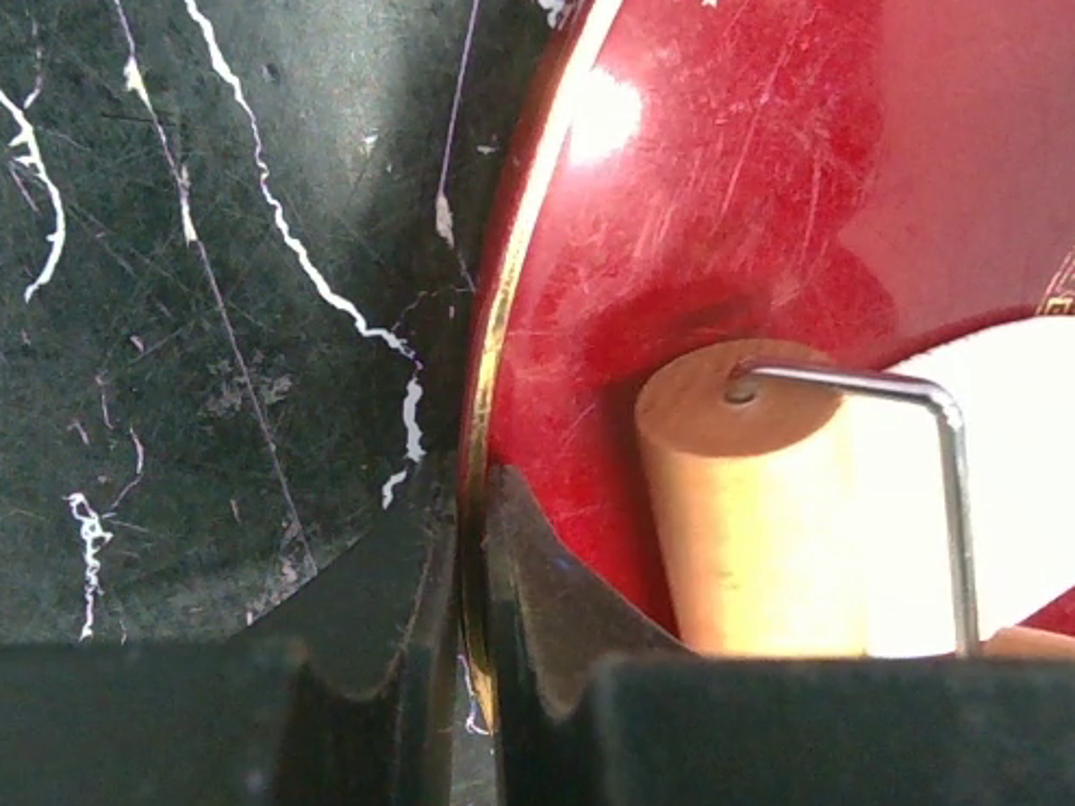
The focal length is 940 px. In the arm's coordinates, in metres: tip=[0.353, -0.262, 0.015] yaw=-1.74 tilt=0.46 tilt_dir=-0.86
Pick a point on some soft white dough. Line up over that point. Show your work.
Soft white dough: at (1073, 387)
Where the gripper would land: (468, 478)
Error right in the picture ≈ 0.120 m
Error up in the picture ≈ -0.002 m
Picture right, in the arm's axes = (cos(yaw), sin(yaw)) = (cos(-1.74), sin(-1.74)) = (-0.168, -0.986)
Picture up, in the arm's axes = (-sin(yaw), cos(yaw)) = (0.986, -0.168)
Move = error right × picture right + error up × picture up = 0.120 × (-0.168, -0.986) + (-0.002) × (0.986, -0.168) = (-0.022, -0.118) m
New position = tip + move = (0.353, -0.262) + (-0.022, -0.118) = (0.331, -0.380) m
Distance to move = √((-0.022)² + (-0.118)²) = 0.120 m
Lined up before moving (within 0.02 m)? 0.120 ≥ 0.02, so no
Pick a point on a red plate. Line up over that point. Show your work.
Red plate: at (1034, 94)
Where the gripper would land: (468, 478)
Error right in the picture ≈ 0.092 m
Error up in the picture ≈ 0.054 m
Picture right, in the arm's axes = (cos(yaw), sin(yaw)) = (cos(-1.74), sin(-1.74)) = (-0.168, -0.986)
Picture up, in the arm's axes = (-sin(yaw), cos(yaw)) = (0.986, -0.168)
Move = error right × picture right + error up × picture up = 0.092 × (-0.168, -0.986) + 0.054 × (0.986, -0.168) = (0.038, -0.100) m
New position = tip + move = (0.353, -0.262) + (0.038, -0.100) = (0.391, -0.362) m
Distance to move = √(0.038² + (-0.100)²) = 0.107 m
Lined up before moving (within 0.02 m)? 0.107 ≥ 0.02, so no
